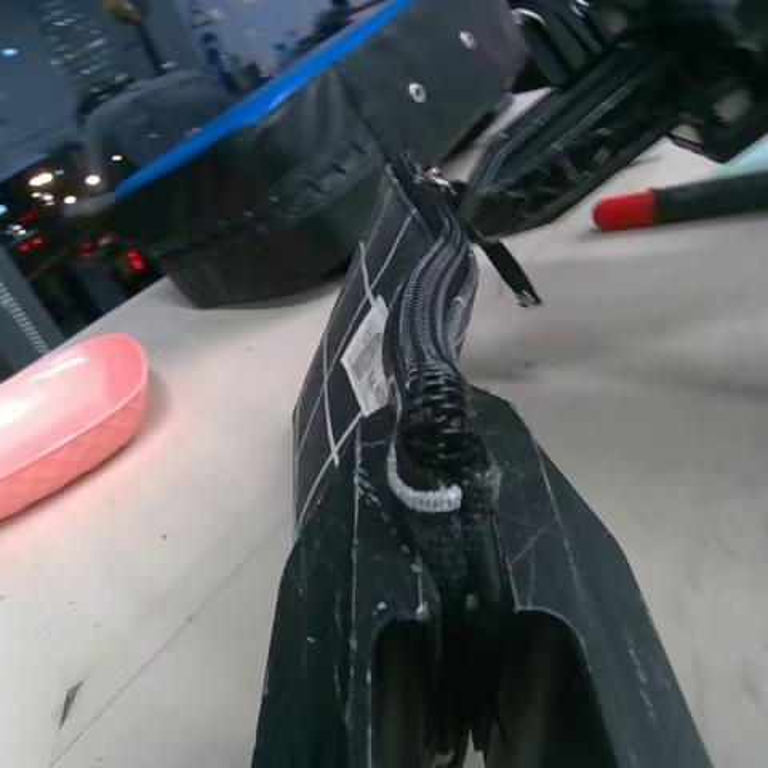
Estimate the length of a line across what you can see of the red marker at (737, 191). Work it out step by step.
Physical size ≈ 2.0 cm
Opposite edges: (735, 175), (741, 213)
Size in pixels = sqrt((741 - 735)^2 + (213 - 175)^2) = 38 px
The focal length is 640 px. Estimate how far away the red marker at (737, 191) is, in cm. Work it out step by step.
Depth = focal length * physical size / size in pixels = 640 * 2.0 / 38 = 33.7 cm
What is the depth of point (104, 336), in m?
0.43
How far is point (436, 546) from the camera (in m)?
0.06
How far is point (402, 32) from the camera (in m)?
0.47
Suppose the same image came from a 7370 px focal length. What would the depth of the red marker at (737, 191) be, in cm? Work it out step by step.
Depth = focal length * physical size / size in pixels = 7370 * 2.0 / 38 = 387.9 cm
